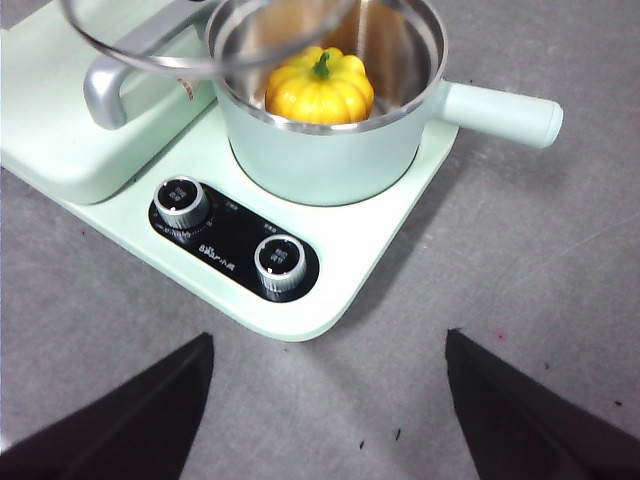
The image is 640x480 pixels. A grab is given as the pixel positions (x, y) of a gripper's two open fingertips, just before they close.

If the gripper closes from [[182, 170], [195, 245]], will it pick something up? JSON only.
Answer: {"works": true}

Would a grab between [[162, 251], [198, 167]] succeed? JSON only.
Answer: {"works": false, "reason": "blocked"}

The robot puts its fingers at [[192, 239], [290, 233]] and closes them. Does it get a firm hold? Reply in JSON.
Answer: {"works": false, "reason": "slips"}

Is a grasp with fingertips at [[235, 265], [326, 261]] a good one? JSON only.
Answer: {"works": true}

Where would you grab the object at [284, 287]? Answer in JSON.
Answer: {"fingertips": [[241, 272], [320, 261]]}

